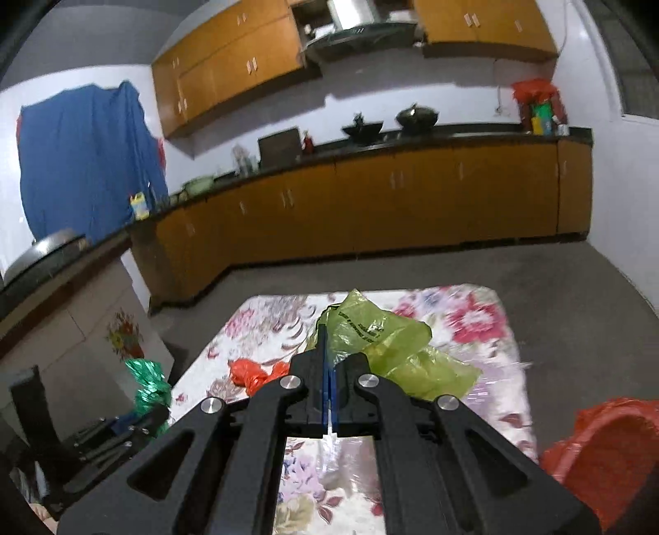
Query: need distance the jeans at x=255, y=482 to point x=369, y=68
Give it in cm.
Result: not in the image
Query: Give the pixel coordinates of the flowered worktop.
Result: x=474, y=321
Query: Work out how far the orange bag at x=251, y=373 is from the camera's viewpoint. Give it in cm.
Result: ~33.7 centimeters
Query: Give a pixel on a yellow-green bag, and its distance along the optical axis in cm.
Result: x=391, y=342, 11.6 centimeters
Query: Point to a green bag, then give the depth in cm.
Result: x=148, y=383, 18.6 centimeters
